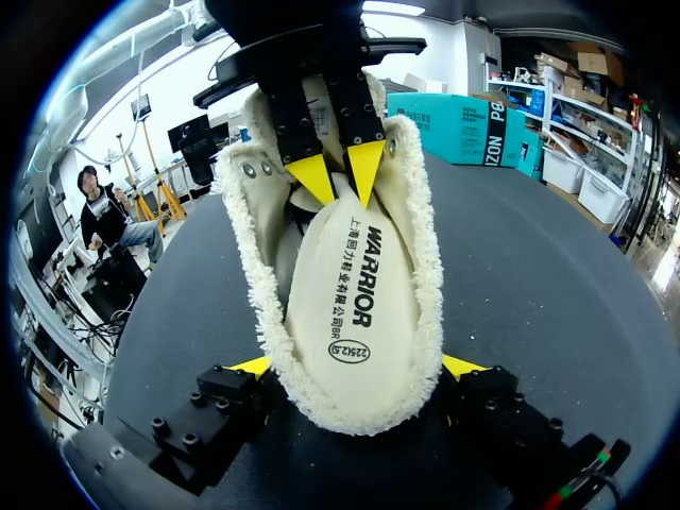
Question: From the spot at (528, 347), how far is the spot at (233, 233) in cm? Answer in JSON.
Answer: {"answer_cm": 29.9}

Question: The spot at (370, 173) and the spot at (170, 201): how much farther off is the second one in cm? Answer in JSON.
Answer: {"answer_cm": 198.4}

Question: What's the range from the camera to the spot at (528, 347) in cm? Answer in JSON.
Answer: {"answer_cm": 10.6}

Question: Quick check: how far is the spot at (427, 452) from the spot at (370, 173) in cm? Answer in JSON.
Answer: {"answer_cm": 14.1}

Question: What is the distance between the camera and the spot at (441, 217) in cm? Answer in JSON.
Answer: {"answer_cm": 22.1}

